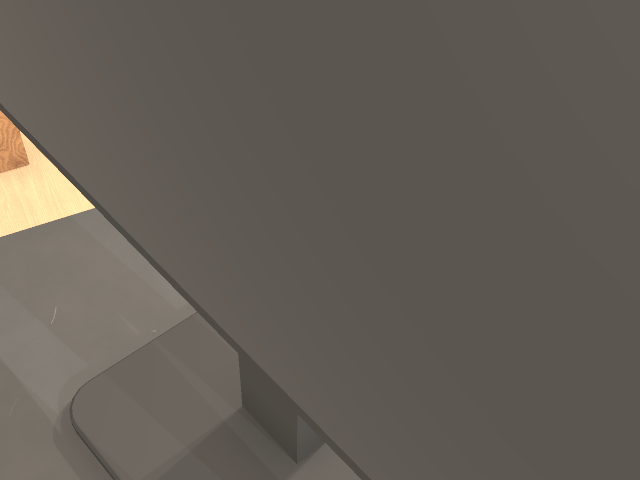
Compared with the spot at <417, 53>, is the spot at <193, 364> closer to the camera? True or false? false
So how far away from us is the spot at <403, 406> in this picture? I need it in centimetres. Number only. 40.0
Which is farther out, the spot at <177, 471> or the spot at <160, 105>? spot at <177, 471>
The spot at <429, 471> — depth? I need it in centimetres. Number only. 41.2
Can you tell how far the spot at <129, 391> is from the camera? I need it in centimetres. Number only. 61.1
